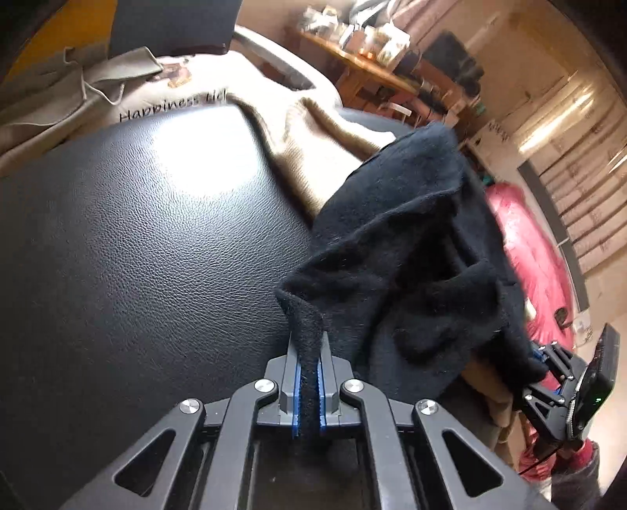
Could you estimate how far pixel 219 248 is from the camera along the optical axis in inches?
5.60

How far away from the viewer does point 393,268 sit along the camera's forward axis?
0.440 ft

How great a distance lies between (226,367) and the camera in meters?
0.115

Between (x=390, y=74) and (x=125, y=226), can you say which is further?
(x=390, y=74)

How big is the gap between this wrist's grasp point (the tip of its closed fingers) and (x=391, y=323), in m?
0.055

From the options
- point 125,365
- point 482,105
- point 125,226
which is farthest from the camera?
point 482,105

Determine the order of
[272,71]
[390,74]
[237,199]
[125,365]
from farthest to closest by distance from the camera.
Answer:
[390,74] > [272,71] > [237,199] > [125,365]

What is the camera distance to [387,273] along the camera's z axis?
134 millimetres

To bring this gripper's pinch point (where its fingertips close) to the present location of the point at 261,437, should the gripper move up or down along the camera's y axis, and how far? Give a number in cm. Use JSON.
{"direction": "down", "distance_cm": 2.0}

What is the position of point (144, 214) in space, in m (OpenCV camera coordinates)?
(-0.106, -0.038, 0.127)

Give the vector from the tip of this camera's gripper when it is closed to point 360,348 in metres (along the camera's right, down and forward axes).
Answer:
(0.030, 0.008, 0.001)

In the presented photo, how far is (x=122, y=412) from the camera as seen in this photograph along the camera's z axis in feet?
0.256

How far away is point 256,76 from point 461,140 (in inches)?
92.75

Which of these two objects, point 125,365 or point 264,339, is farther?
point 264,339

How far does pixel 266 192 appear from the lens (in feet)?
0.580

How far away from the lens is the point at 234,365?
11.7 centimetres

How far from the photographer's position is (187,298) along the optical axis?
0.120 m

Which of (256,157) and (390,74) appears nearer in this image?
(256,157)

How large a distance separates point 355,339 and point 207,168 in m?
0.162

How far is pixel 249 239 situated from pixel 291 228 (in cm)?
3.4

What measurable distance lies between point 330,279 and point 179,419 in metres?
0.098

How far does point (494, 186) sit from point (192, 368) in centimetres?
246.5

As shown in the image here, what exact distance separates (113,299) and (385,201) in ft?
0.554

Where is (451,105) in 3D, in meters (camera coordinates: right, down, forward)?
(1.096, -1.287, 1.273)

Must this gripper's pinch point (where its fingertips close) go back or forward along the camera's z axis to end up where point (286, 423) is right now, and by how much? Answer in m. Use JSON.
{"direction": "back", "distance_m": 0.064}

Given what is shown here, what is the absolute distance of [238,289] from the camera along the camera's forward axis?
0.136m

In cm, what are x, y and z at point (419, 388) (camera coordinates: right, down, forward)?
(7.1, 7.4, 13.0)
